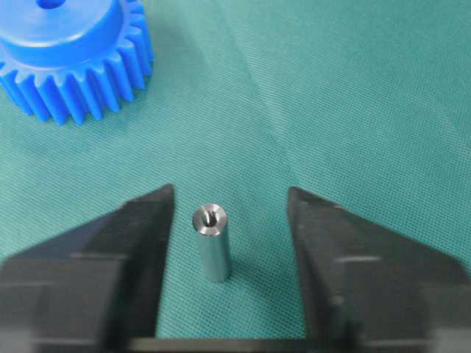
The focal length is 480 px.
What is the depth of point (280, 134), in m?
0.230
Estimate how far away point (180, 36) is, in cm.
26.5
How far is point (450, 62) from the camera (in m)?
0.250
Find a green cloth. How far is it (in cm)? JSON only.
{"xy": [352, 95], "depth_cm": 24.1}
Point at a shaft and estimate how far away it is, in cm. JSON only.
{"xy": [213, 242], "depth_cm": 15.9}
